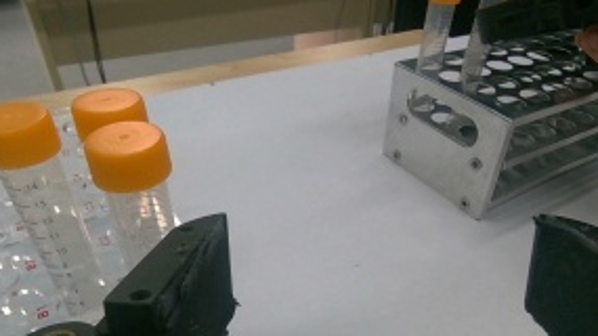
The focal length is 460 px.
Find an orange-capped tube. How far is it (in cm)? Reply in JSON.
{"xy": [103, 106], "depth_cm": 13.3}
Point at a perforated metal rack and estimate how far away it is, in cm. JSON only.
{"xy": [485, 135], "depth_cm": 27.3}
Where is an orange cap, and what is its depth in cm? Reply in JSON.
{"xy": [11, 129], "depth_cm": 12.1}
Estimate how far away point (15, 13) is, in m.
2.859
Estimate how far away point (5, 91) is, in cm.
198.4
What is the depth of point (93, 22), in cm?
131.6
